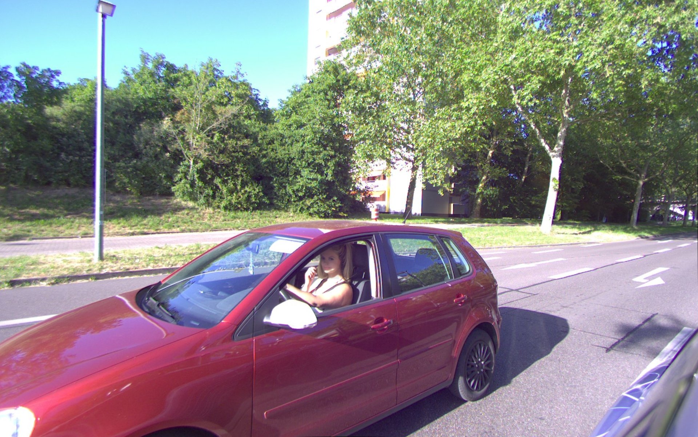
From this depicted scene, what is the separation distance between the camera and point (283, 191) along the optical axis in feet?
71.7

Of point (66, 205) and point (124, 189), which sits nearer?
point (66, 205)

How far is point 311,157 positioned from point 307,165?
64 centimetres

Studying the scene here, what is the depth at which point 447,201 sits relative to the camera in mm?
49253

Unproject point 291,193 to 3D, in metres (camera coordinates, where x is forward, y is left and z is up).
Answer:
(22.16, 3.24, 1.20)

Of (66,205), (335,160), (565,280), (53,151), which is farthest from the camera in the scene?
(335,160)

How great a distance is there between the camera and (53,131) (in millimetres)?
17810

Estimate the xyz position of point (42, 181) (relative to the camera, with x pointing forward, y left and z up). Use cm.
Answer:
(1731, 1447, 151)

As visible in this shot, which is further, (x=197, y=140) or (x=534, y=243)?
(x=197, y=140)

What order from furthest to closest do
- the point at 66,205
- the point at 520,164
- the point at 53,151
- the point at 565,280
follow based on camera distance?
the point at 520,164 → the point at 53,151 → the point at 66,205 → the point at 565,280

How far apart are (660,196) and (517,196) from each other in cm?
5300

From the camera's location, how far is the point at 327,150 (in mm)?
22777

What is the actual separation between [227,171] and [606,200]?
5084cm

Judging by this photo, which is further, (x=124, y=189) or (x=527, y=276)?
(x=124, y=189)

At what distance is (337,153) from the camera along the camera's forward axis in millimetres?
23895

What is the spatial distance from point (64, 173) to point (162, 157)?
170 inches

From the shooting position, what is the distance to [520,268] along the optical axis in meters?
10.2

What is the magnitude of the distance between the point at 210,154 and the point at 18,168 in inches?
338

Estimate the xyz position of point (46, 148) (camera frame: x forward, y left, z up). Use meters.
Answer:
(17.35, 14.33, 3.03)

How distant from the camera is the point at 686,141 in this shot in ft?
100

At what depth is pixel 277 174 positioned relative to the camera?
22.5 meters

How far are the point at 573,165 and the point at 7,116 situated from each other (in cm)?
4901

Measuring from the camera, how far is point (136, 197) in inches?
721
